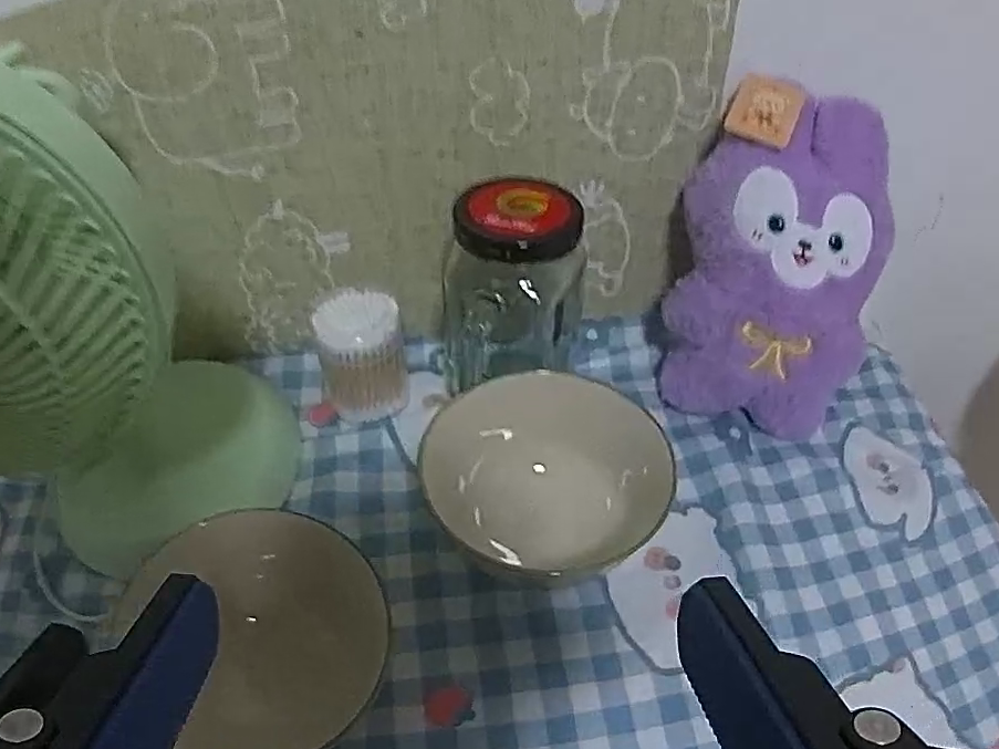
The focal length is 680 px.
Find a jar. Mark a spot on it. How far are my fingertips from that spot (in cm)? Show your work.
Where the fingertips would meet: at (452, 591), depth ~ 12.9 cm
Jar: at (512, 287), depth ~ 35.2 cm
Ahead = object depth - fingertip depth = 35.2 - 12.9 = 22.3 cm
Right of the fingertips ~ 3.3 cm
Down from the fingertips ~ -9.7 cm
Distance = sqrt(ahead**2 + right**2 + down**2) = sqrt(22.3**2 + 3.3**2 + (-9.7)**2) = 24.5 cm
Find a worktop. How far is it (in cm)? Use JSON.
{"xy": [839, 563], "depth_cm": 34.9}
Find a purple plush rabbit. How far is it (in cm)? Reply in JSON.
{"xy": [772, 276], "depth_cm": 35.8}
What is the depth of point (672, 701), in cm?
30.4
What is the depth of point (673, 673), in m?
0.31
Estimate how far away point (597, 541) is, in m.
0.34
